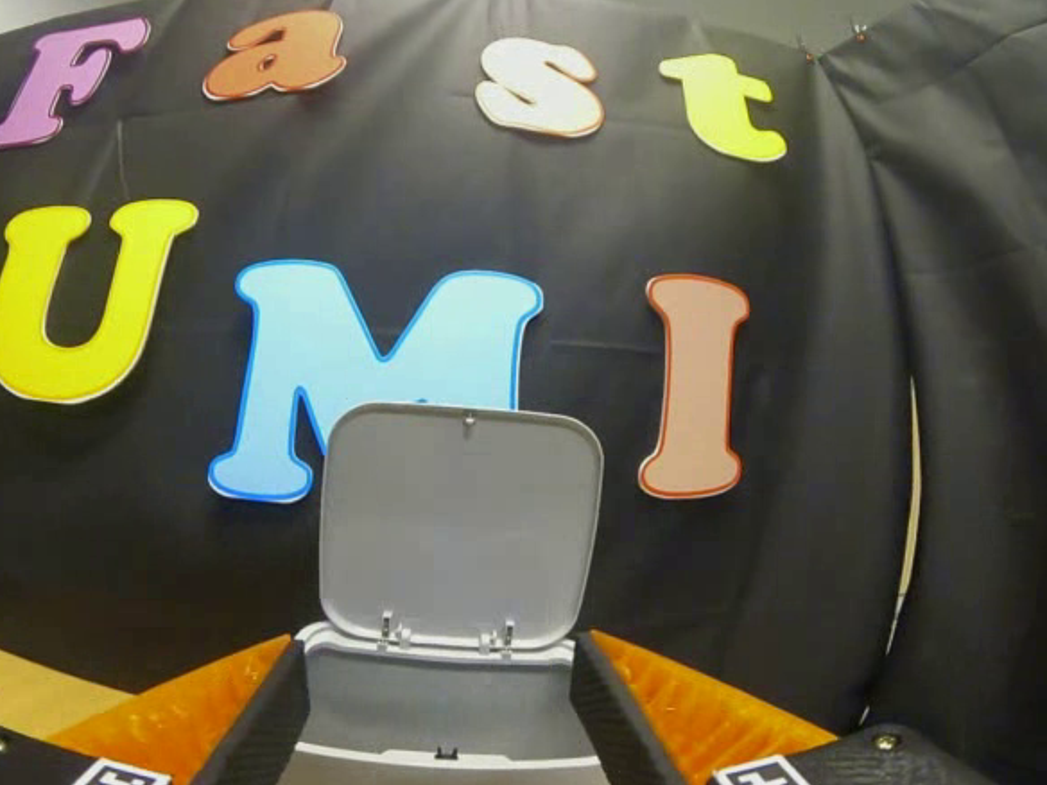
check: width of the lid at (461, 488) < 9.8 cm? No.
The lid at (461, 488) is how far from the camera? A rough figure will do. 40 cm.
